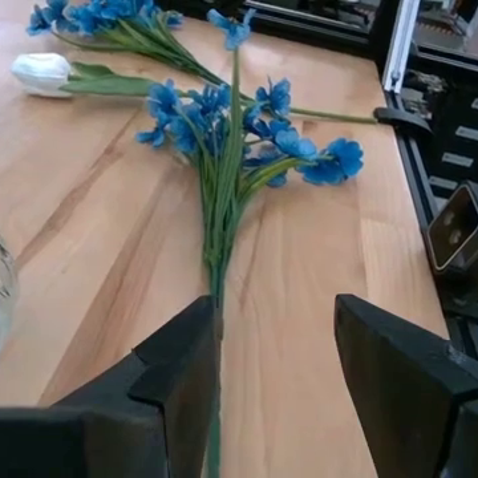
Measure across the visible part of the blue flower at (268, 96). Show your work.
Real size ≈ 2.6 cm
Edge pixels: (256, 96), (290, 96)
Size in pixels = 290 - 256 = 34 px
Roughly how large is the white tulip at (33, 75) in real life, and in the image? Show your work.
Real size ≈ 4.4 cm
Edge pixels: (13, 75), (68, 75)
Size in pixels = 68 - 13 = 55 px
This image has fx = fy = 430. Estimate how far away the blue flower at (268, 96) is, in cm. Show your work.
Depth = focal length * real size / size in pixels = 430 * 2.6 / 34 = 32.9 cm
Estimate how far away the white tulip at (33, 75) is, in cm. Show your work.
Depth = focal length * real size / size in pixels = 430 * 4.4 / 55 = 34.4 cm
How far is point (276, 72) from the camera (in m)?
0.49
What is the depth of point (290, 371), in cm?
20.5
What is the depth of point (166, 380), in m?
0.06
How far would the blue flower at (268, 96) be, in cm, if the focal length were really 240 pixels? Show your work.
Depth = focal length * real size / size in pixels = 240 * 2.6 / 34 = 18.4 cm
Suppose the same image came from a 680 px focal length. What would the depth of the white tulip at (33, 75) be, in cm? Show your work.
Depth = focal length * real size / size in pixels = 680 * 4.4 / 55 = 54.4 cm
